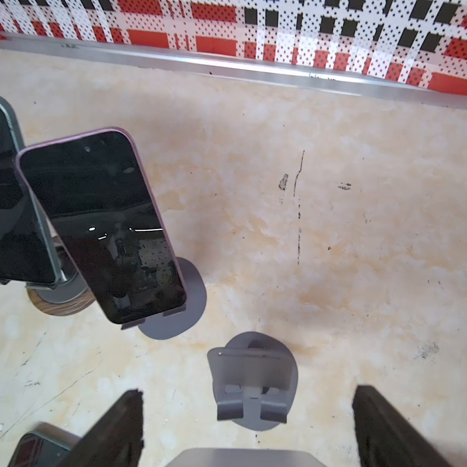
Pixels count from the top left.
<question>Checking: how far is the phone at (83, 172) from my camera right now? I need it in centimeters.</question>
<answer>19 centimeters</answer>
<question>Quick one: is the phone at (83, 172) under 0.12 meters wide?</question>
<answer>yep</answer>
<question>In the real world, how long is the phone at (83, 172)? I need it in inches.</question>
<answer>6 inches</answer>
